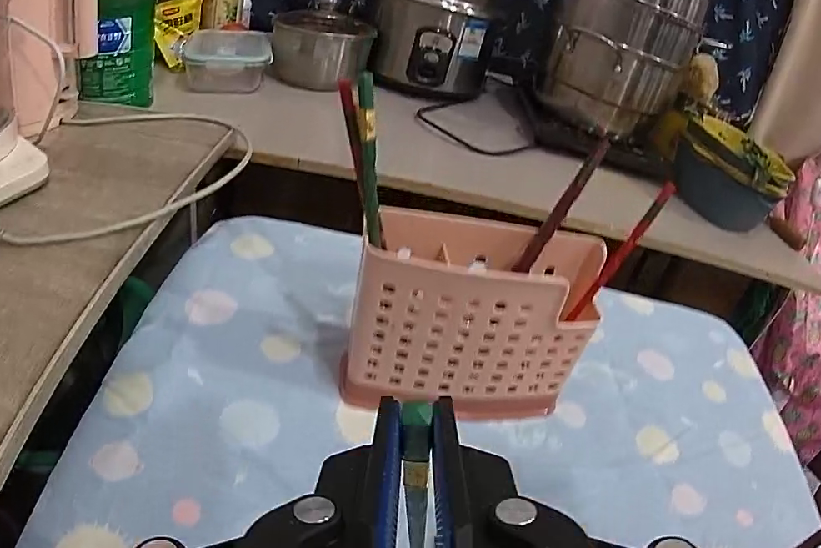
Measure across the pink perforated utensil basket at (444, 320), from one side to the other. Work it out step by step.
Actual size ≈ 15.6 cm
Edge pixels: (460, 416), (487, 221)
Apparent size = √((487 − 460)² + (416 − 221)²) = 197 px
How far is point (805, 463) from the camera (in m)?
0.857
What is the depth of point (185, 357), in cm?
38.8
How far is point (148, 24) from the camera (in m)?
0.578
